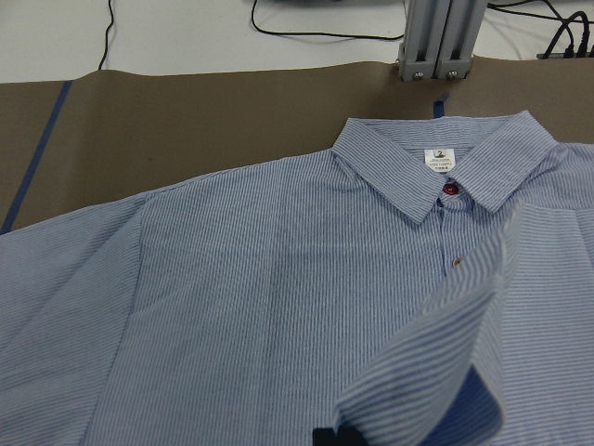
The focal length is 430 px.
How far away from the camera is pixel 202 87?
46.0 centimetres

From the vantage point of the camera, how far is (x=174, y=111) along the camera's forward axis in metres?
0.45

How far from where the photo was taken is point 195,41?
0.66 meters

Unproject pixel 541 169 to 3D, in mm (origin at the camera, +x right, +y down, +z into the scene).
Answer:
(211, -45, 372)

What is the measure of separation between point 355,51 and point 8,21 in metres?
0.59

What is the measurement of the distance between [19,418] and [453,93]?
45.8 cm

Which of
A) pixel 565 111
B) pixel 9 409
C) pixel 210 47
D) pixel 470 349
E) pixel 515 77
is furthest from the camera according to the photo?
pixel 210 47

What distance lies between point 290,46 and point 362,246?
40.3cm

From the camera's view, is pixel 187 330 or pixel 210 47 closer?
pixel 187 330

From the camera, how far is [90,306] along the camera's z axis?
1.124ft

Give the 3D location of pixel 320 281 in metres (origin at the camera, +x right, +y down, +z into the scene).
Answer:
(0.018, 0.047, 0.339)

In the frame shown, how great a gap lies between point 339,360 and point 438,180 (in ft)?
0.58

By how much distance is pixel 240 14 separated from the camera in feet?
2.25

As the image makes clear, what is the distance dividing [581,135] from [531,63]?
0.321ft

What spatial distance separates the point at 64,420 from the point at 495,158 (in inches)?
15.75

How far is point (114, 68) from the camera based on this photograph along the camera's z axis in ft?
2.11

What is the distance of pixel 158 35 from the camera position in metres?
0.68

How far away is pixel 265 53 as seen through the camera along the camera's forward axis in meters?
0.63

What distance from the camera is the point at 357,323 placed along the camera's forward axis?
1.047 feet

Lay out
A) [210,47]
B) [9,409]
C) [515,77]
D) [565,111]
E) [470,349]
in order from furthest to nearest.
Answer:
[210,47] → [515,77] → [565,111] → [9,409] → [470,349]

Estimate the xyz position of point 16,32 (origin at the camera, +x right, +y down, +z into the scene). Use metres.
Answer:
(-0.468, -0.313, 0.708)

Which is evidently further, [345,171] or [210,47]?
[210,47]
